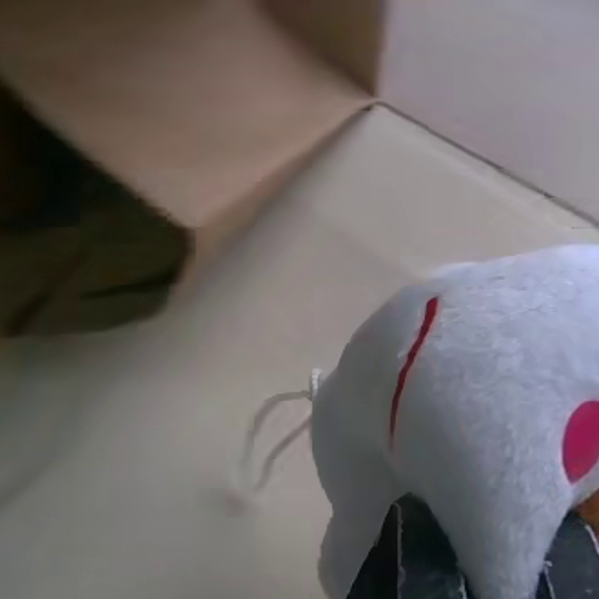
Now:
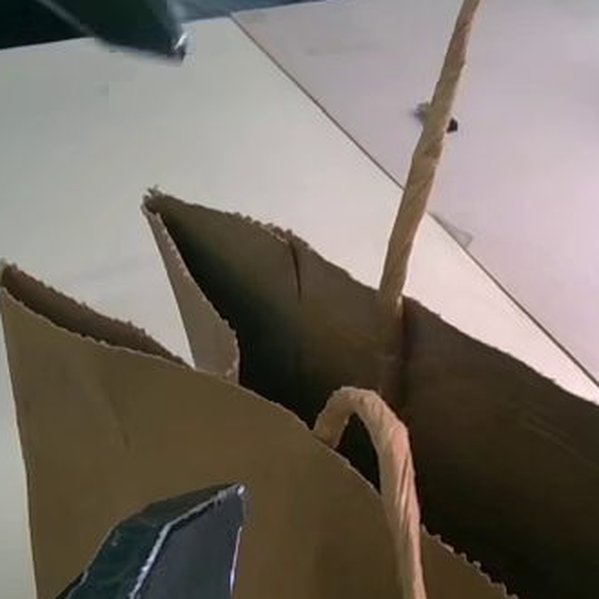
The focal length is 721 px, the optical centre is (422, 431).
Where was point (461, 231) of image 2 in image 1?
out of view
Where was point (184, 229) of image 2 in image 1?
out of view
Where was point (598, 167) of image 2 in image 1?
out of view
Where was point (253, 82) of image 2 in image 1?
out of view
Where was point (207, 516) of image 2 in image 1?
on the gripper
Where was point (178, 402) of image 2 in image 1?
out of view
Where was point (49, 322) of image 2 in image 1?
out of view
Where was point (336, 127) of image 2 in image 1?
out of view
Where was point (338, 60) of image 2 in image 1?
out of view
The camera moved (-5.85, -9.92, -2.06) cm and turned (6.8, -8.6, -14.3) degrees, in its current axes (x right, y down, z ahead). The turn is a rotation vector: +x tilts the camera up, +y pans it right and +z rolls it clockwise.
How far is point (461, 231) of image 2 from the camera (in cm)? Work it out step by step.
Match in image 1: out of view, so can't triangulate
Estimated depth ≈ 38.2 cm
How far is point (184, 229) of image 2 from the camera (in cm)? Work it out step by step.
Match in image 1: out of view, so can't triangulate
Estimated depth ≈ 15.3 cm
